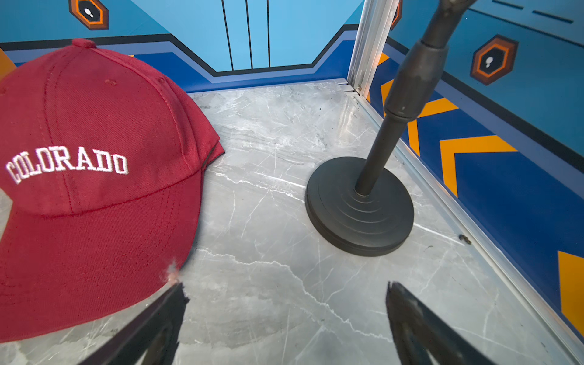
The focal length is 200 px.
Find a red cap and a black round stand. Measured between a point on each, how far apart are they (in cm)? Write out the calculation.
Red cap: pixel (110, 145), depth ≈ 16.5 cm
Black round stand: pixel (366, 224), depth ≈ 19.8 cm
Difference across the image ≈ 23.0 cm
Depth difference = 19.8 - 16.5 = 3.3 cm
Distance = sqrt(difference across the image^2 + depth difference^2) = sqrt(23.0^2 + 3.3^2) = 23.2 cm
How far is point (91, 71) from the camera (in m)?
0.17
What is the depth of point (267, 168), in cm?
26.3
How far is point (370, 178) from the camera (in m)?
0.19
